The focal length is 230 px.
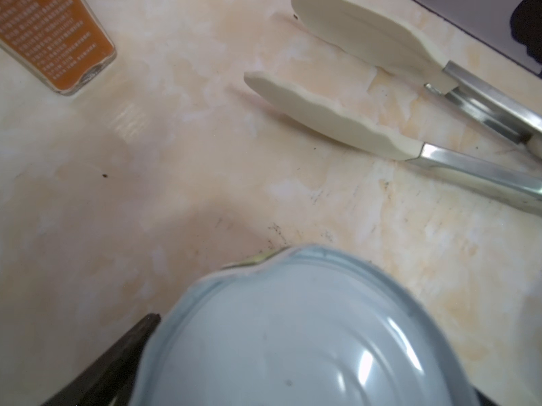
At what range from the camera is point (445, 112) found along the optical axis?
5.54 inches

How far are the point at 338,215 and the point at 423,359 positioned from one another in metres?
0.065

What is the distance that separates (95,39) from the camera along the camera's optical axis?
118mm

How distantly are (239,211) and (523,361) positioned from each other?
15.0cm

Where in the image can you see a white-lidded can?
(300, 334)

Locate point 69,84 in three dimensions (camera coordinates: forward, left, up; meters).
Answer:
(0.123, 0.114, 0.063)

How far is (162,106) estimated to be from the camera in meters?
0.130

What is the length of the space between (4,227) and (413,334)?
186mm

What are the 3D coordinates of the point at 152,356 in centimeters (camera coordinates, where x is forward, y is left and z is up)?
(7.2, 3.7, -4.5)

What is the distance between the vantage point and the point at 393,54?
130mm

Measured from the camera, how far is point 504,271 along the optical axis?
12.2 centimetres

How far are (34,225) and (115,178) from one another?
43mm

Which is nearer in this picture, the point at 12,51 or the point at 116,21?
the point at 12,51

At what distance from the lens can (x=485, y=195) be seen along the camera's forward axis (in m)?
0.130

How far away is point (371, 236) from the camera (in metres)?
0.121

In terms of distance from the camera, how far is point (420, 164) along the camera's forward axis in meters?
0.118

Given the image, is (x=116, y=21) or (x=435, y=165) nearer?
(x=435, y=165)
